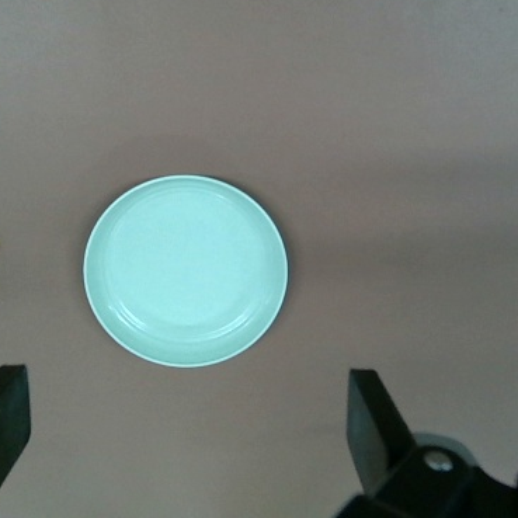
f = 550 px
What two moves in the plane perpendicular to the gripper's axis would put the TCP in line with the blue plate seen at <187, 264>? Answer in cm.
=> Left: 2.8 cm / down: 6.7 cm
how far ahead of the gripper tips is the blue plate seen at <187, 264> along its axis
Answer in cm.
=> 38.1 cm
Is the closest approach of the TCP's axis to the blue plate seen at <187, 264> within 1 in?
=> No
